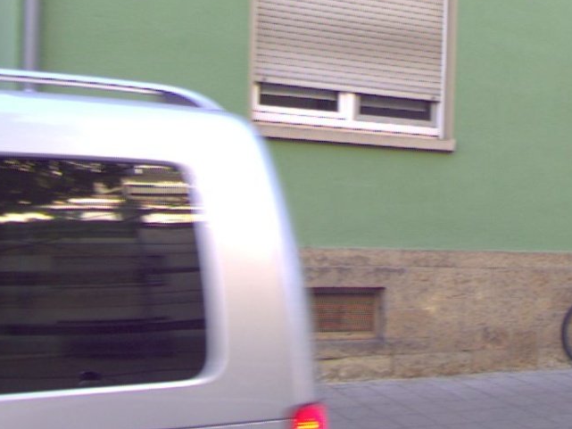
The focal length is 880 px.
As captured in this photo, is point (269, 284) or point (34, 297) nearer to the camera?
point (34, 297)

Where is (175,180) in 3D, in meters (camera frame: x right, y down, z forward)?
(-0.27, -0.08, 2.22)

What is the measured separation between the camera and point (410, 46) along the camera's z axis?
25.8 feet

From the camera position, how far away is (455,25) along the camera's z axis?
7971 mm

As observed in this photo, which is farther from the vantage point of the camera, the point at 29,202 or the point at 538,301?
the point at 538,301

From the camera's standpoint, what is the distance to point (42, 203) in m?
2.18

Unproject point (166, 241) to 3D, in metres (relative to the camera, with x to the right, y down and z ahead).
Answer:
(-0.28, 0.06, 2.10)

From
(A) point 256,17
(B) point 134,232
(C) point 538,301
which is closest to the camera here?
(B) point 134,232

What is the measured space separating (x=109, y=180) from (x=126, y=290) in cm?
26

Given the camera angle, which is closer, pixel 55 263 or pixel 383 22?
pixel 55 263

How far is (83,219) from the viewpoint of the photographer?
2183 mm

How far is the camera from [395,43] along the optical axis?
7.80 metres

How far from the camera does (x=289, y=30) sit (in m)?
7.43

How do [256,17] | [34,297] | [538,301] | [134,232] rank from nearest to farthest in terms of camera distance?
[34,297] → [134,232] → [256,17] → [538,301]

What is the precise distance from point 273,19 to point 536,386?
3.76 m

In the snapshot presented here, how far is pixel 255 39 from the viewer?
7.32 m

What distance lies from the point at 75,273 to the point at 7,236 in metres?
0.17

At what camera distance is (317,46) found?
7532 mm

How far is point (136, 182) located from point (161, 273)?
0.22 meters

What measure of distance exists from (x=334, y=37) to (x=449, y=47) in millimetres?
1128

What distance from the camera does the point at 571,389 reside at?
7.40 metres

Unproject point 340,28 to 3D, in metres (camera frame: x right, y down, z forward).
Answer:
(0.48, -1.54, 7.60)

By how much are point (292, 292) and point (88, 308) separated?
49 centimetres
